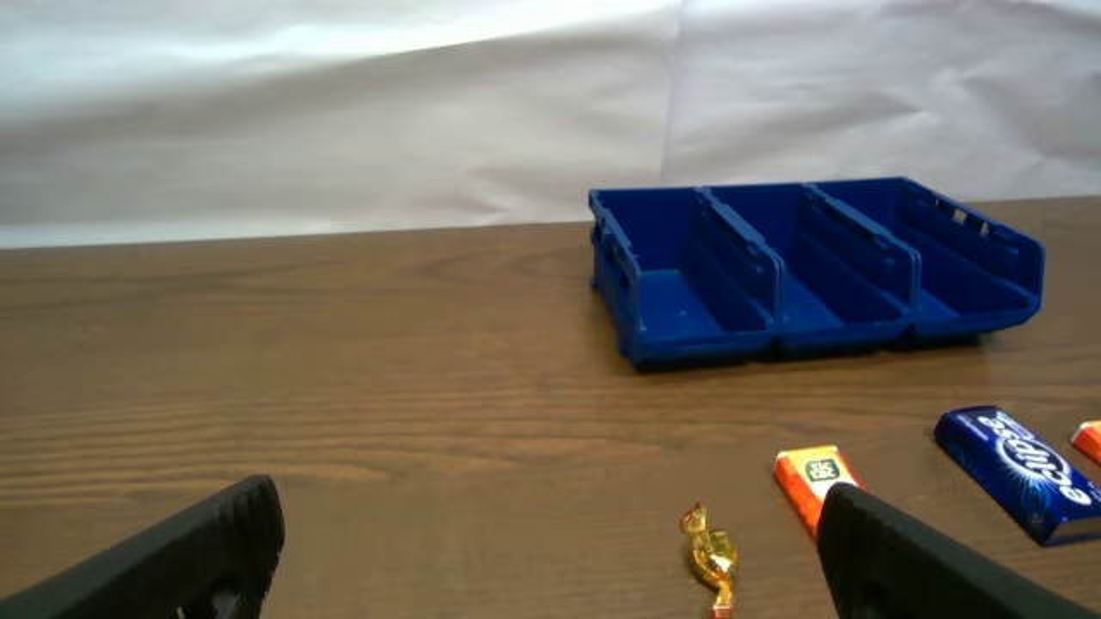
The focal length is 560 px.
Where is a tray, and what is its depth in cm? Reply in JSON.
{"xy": [809, 267], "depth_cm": 48.1}
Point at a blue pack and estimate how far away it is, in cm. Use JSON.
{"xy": [1019, 471], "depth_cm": 28.5}
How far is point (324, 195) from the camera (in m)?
0.571
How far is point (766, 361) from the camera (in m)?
0.402
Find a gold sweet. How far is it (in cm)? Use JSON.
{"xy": [709, 556], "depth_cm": 25.9}
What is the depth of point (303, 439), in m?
0.340
